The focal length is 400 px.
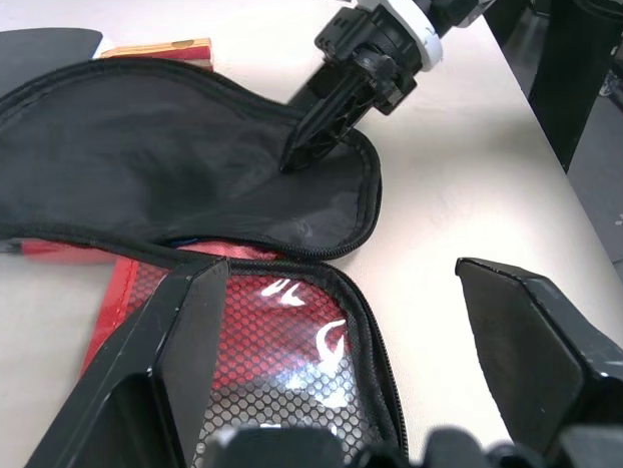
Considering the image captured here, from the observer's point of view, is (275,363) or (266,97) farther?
(266,97)

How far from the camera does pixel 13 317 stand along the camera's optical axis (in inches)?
7.51

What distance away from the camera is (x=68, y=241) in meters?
0.193

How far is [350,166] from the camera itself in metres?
0.259

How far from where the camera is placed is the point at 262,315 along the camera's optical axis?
0.598 feet

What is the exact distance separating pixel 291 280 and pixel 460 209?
127 mm

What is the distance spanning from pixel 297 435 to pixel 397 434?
0.116 m

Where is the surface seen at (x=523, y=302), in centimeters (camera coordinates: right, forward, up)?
(3.9, 7.2, -1.3)

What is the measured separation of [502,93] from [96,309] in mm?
351

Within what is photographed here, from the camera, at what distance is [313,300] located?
7.44 inches

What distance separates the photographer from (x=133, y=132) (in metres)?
0.258

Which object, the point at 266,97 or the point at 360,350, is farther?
the point at 266,97

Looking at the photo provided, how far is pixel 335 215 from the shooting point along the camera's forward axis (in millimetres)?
231

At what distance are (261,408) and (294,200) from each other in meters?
0.122

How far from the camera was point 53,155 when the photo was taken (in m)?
0.240

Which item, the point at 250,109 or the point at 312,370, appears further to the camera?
the point at 250,109

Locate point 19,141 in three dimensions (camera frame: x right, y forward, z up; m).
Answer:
(-0.180, 0.240, 0.057)

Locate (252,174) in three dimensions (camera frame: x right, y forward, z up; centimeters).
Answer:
(-3.7, 25.1, 3.7)

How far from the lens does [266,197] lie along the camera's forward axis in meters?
0.239

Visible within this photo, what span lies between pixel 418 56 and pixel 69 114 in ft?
0.739

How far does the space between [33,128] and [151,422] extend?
26.0 centimetres
